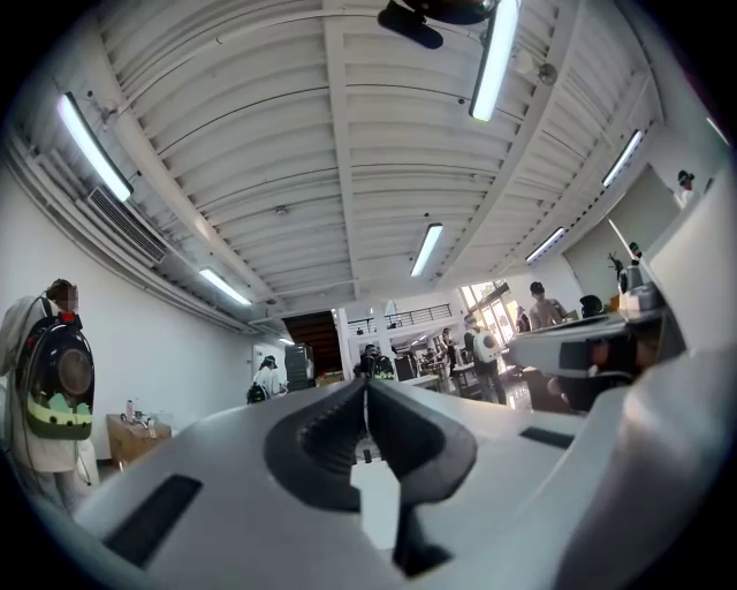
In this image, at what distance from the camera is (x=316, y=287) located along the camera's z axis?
306.5 cm

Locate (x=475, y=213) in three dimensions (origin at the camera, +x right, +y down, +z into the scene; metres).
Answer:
(1.592, -1.203, 2.200)

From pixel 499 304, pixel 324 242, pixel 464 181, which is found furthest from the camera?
pixel 499 304

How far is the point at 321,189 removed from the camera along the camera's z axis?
5.147 feet

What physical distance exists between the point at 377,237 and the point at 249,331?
3.88 metres

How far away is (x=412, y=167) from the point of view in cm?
150.4

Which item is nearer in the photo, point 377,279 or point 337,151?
point 337,151

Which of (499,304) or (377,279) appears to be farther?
(499,304)

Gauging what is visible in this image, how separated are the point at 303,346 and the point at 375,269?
2.27 meters

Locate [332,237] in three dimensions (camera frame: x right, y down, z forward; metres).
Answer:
(-0.467, -0.758, 2.225)

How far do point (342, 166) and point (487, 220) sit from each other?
7.095 ft

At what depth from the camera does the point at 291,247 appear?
7.245 feet

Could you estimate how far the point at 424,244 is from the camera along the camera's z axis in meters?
2.24

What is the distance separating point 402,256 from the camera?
293.0cm

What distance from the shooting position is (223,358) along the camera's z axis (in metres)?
3.06

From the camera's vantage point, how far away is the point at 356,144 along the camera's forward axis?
1228 mm

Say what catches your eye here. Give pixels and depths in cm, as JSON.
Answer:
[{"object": "white ribbed ceiling", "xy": [346, 173], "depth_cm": 136.6}]

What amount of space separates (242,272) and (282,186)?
4.768 feet
